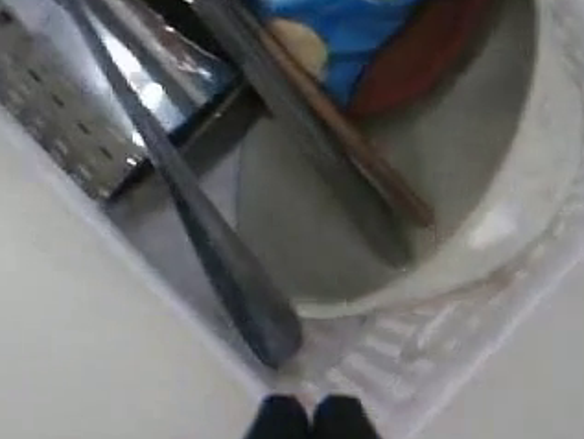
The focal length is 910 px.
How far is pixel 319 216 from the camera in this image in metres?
0.302

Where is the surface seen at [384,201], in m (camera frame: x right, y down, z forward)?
(0.027, -0.005, 0.263)

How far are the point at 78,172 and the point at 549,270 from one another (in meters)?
0.176

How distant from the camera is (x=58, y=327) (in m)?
0.308

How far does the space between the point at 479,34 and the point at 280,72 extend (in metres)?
0.056

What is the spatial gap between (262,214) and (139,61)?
7.6 centimetres

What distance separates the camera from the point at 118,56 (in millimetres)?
260

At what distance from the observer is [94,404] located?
0.308 m

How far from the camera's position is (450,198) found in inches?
9.86

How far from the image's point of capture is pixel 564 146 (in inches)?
9.44

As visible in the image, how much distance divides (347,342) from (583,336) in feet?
0.295

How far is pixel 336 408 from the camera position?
11.2 centimetres

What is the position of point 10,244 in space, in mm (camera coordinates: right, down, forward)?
(-96, 8, 308)

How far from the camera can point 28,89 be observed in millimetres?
261

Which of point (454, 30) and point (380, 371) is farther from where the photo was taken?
point (380, 371)

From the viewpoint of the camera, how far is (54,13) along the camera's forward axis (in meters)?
0.253

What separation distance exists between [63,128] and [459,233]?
0.382 feet

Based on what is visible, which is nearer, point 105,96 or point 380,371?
point 105,96

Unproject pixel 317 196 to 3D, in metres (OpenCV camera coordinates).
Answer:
(0.009, -0.008, 0.303)

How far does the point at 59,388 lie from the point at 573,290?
19.0 centimetres

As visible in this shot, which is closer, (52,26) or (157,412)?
(52,26)
